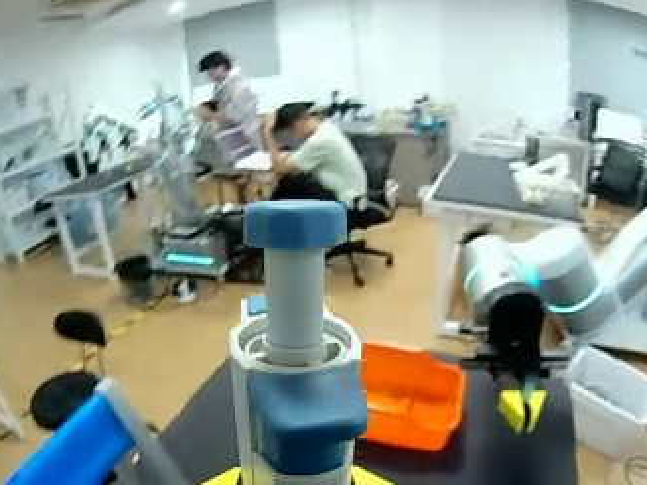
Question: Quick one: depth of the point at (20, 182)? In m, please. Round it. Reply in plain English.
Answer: Close to 3.6 meters.

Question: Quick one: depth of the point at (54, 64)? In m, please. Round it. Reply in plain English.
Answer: Close to 4.0 meters.

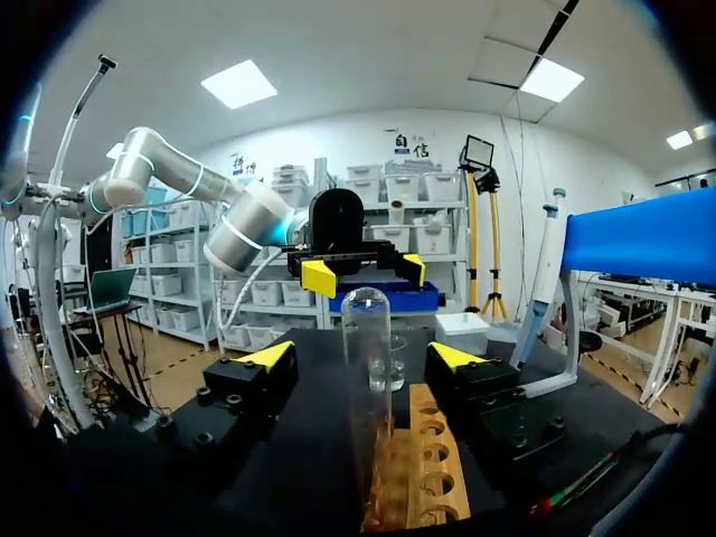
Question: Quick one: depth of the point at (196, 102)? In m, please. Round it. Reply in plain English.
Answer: Close to 1.6 meters.

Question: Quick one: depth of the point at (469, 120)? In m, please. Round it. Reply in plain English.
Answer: Close to 2.2 meters.

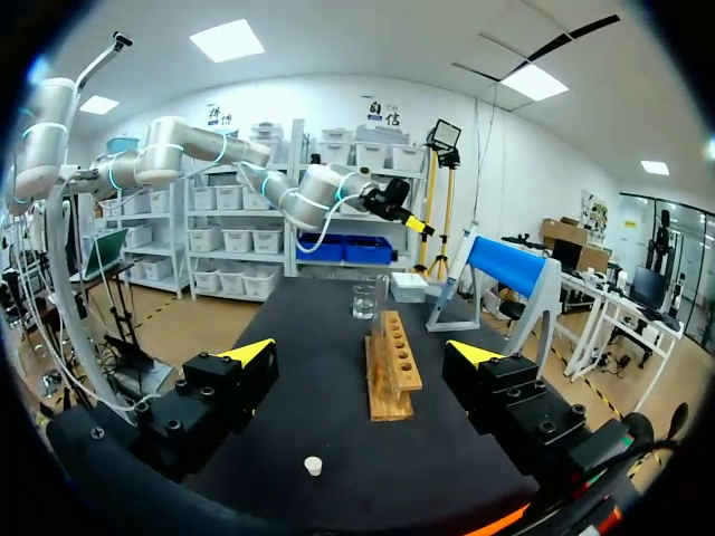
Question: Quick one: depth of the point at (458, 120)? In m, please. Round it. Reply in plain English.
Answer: Close to 2.3 meters.

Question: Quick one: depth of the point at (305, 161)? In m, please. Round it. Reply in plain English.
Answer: Close to 2.2 meters.

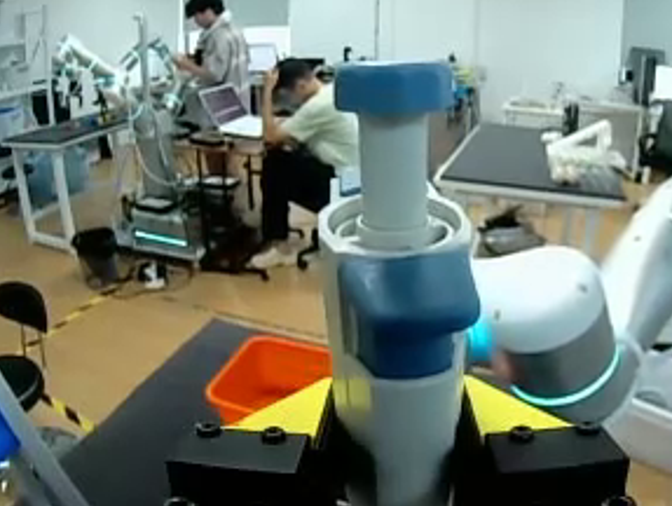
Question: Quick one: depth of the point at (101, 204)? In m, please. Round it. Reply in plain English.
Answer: Close to 3.8 meters.

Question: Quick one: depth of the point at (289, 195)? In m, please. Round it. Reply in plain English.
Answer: Close to 2.6 meters.

